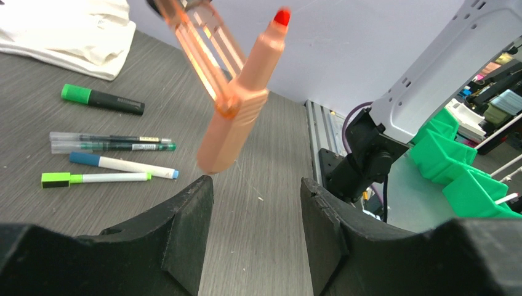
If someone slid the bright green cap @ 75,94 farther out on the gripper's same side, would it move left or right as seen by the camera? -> left
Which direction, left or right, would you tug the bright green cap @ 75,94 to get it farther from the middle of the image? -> left
